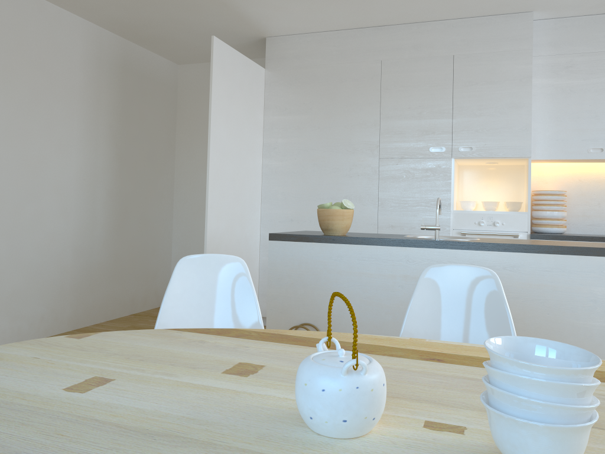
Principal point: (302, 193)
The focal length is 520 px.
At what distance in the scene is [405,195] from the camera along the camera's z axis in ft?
14.4

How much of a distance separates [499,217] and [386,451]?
3.70 metres

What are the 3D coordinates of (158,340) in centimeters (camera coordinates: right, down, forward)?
(-38, 38, 136)

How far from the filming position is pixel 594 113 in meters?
4.13

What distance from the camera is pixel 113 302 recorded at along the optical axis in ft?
16.3

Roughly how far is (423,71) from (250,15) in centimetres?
153

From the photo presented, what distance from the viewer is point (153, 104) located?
552 centimetres

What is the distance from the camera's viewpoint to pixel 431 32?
4.39m

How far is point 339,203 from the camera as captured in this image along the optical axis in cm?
293

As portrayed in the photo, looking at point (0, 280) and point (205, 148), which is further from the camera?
point (205, 148)

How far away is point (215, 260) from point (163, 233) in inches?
154

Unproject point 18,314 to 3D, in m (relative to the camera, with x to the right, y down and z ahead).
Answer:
(-2.16, 0.91, 3.98)

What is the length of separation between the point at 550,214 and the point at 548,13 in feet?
5.30

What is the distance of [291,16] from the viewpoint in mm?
4384

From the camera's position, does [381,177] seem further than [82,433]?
Yes

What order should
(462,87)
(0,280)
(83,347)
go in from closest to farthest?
(83,347) → (0,280) → (462,87)

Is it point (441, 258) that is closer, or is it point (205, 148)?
point (441, 258)

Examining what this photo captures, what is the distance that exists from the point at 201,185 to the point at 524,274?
401cm

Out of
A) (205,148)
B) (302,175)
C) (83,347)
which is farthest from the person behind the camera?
(205,148)

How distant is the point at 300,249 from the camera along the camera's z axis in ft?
9.17

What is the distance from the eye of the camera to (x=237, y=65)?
4376mm

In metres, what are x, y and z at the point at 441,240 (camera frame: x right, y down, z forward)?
(0.69, 0.23, 2.59)

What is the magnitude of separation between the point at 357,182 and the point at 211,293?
275cm
